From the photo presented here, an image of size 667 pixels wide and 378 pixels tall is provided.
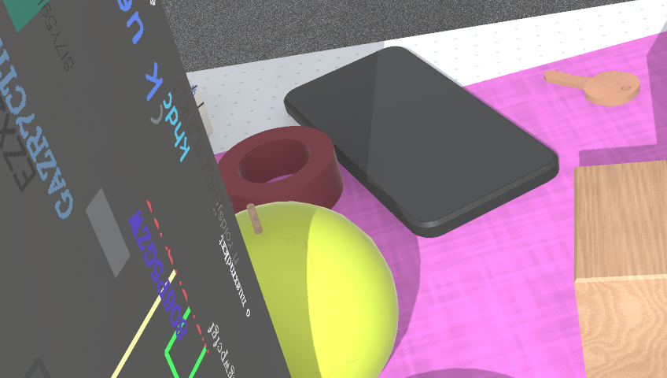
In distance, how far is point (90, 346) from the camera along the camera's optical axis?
202 millimetres

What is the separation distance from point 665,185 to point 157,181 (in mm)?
185

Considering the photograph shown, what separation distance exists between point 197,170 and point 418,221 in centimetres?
19.4

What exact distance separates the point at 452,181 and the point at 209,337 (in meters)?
0.211

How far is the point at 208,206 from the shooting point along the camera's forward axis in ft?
0.814

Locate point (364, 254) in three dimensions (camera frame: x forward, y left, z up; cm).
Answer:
(34.0, -1.0, -2.1)

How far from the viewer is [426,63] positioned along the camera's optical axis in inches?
20.66

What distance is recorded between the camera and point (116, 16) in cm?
21.2

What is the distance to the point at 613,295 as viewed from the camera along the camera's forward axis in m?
0.320

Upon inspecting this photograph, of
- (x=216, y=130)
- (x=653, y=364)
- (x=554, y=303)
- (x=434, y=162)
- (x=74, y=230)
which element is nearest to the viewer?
(x=74, y=230)

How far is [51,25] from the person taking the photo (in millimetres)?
192

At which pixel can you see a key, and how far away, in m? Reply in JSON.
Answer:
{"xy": [600, 86], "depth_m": 0.482}

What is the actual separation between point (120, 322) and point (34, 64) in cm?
5.5

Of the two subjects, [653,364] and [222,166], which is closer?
[653,364]

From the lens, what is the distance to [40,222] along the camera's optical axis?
188 mm

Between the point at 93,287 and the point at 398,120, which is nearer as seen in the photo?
the point at 93,287

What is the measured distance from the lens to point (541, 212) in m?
0.425

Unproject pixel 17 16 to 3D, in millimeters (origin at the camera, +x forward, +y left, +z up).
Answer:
(183, 53, 29)
